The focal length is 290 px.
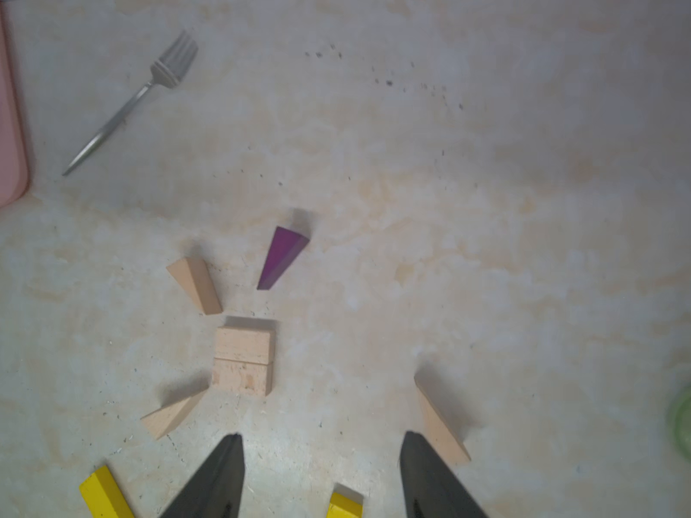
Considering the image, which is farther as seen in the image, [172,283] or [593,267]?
[172,283]

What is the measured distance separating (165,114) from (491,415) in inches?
17.29

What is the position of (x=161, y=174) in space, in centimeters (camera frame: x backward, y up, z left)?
(-32.2, 9.0, 21.3)

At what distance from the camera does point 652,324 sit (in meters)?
0.237

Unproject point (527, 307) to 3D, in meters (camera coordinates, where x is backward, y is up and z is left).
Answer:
(-0.252, -0.038, -0.150)

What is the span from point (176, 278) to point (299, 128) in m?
0.190

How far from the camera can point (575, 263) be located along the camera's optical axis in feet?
0.814

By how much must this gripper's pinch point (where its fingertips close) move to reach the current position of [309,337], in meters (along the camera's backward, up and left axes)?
(-0.186, -0.018, 0.030)

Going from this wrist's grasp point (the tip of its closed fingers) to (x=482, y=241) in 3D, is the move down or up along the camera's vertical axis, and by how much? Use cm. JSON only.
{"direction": "up", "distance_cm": 6.6}

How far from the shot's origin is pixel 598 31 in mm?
257

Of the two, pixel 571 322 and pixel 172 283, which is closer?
pixel 571 322

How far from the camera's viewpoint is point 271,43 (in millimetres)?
307

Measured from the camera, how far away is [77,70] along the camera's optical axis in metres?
0.352

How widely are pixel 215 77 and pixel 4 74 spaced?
1.003 ft

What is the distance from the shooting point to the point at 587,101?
0.835 ft

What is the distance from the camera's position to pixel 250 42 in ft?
1.022

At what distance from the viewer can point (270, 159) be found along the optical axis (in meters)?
0.299

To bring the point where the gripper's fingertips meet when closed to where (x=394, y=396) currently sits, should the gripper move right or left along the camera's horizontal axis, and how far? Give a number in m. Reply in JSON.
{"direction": "right", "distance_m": 0.050}

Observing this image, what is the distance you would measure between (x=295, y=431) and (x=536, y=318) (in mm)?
235

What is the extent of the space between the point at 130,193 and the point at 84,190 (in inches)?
2.81

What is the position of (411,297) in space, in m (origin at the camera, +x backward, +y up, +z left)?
(-0.267, -0.033, -0.058)

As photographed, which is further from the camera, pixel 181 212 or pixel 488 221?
pixel 181 212

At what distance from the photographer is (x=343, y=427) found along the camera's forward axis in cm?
27.0

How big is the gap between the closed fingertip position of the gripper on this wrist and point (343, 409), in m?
0.194

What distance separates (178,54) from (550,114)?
382 millimetres
